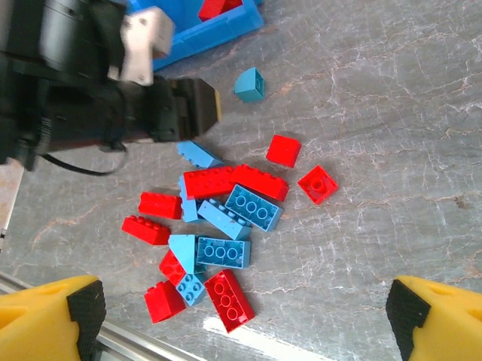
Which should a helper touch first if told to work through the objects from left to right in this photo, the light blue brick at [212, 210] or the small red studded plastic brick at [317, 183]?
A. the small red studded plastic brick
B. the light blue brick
B
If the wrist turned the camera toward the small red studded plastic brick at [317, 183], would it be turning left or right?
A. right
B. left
A
